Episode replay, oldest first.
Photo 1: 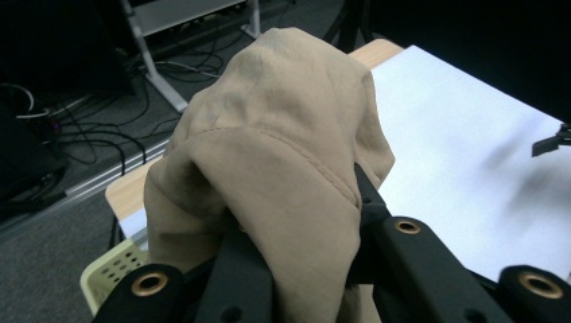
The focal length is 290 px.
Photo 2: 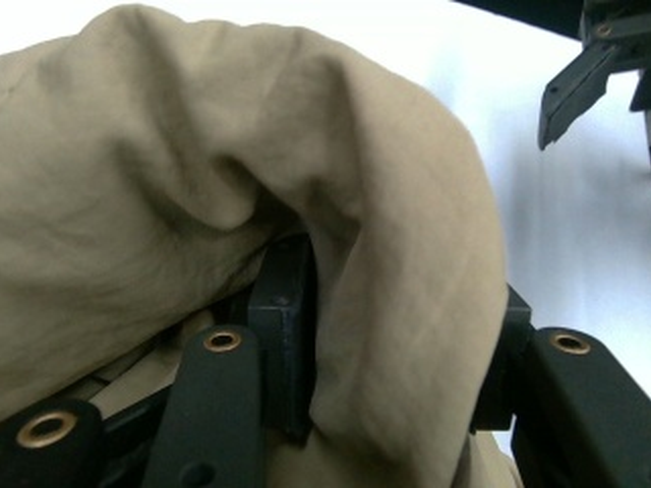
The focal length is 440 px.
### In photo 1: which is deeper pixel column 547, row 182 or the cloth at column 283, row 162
pixel column 547, row 182

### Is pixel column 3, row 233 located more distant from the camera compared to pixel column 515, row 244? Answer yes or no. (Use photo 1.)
Yes

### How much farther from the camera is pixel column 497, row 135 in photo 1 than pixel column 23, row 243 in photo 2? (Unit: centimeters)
50.7

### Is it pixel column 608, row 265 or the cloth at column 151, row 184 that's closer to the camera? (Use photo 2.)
cloth at column 151, row 184

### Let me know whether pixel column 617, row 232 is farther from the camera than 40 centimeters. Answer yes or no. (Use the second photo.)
No

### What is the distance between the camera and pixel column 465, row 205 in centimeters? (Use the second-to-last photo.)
49.9

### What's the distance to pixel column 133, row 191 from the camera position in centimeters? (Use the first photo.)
52.1

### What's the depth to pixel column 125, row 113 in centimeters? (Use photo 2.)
8.3

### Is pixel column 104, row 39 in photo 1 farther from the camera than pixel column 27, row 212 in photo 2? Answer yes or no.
Yes

